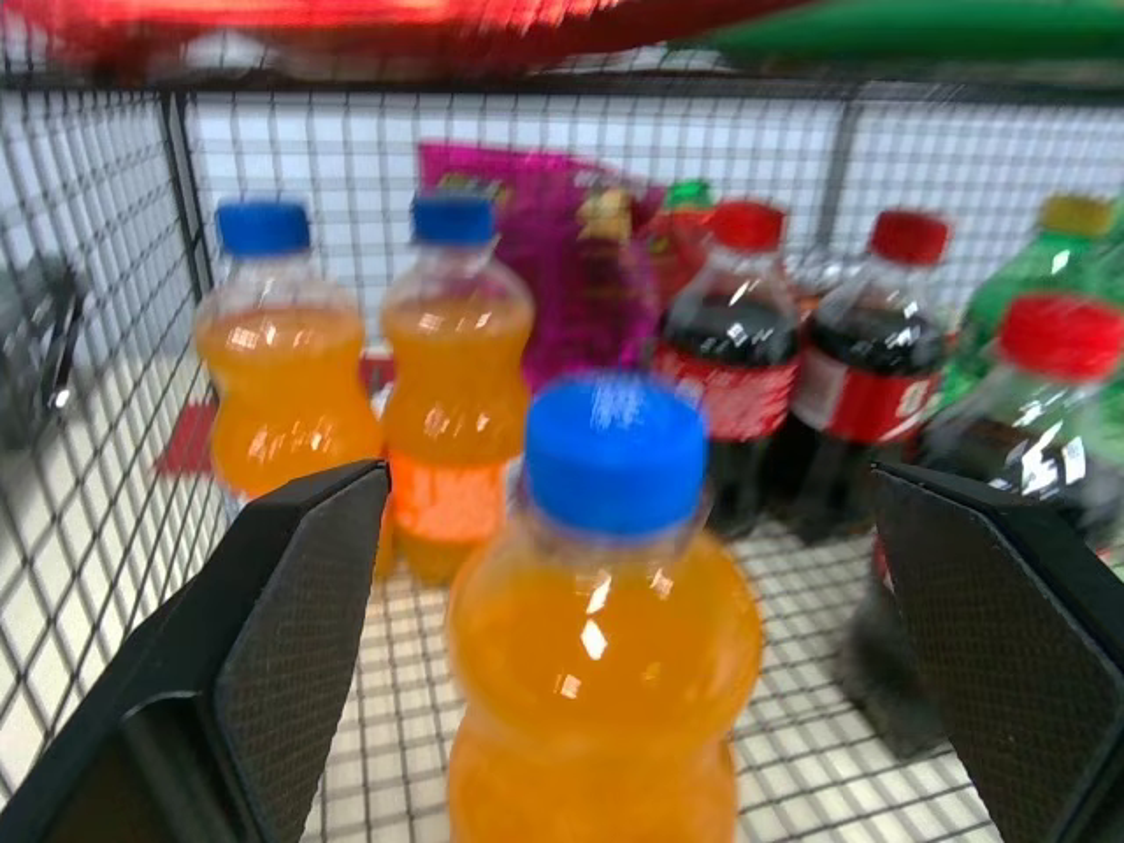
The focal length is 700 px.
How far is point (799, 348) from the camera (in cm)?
30.0
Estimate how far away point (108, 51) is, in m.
0.077
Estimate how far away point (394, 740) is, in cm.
24.3
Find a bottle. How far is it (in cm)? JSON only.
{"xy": [603, 622], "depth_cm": 11.0}
